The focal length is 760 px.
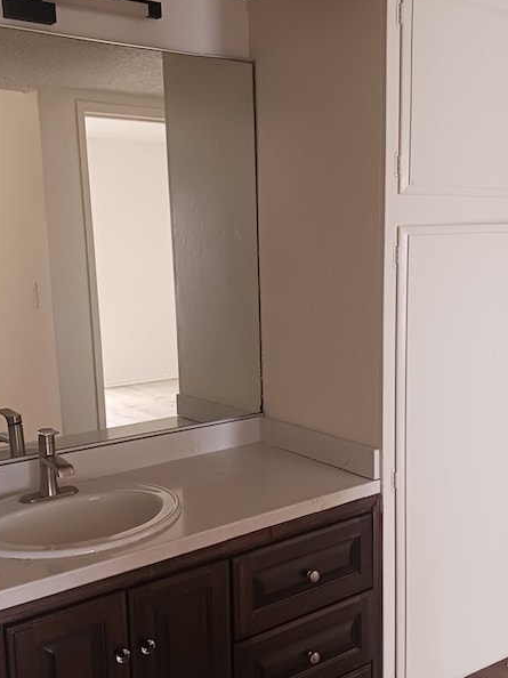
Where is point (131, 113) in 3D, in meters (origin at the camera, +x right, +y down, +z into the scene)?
(-0.34, -0.62, 2.14)

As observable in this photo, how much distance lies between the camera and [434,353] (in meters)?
2.05

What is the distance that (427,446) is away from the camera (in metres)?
2.07

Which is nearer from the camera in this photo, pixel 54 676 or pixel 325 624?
pixel 54 676

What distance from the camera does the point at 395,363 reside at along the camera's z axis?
6.48 feet

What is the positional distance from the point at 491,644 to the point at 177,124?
6.03 ft

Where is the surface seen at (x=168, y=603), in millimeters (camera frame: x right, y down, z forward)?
(-188, 579, 1640)

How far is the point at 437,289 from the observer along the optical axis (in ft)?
6.66

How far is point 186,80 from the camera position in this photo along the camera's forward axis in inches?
86.9

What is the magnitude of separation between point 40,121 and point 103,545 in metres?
1.10

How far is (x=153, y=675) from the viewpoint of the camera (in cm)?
164

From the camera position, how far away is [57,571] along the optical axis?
4.86 ft

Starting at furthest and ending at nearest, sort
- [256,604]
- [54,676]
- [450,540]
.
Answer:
[450,540] → [256,604] → [54,676]

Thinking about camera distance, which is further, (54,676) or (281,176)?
(281,176)

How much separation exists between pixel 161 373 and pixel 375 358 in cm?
65

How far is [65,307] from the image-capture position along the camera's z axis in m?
2.07

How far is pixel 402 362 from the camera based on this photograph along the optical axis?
1985mm

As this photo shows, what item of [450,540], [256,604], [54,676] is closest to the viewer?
[54,676]

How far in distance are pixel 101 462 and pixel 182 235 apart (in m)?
0.71

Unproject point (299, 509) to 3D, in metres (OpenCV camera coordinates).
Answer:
(0.11, 0.42, 1.84)

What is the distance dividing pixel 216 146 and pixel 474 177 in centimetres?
75

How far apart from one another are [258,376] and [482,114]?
984 millimetres

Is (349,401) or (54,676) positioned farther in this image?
(349,401)
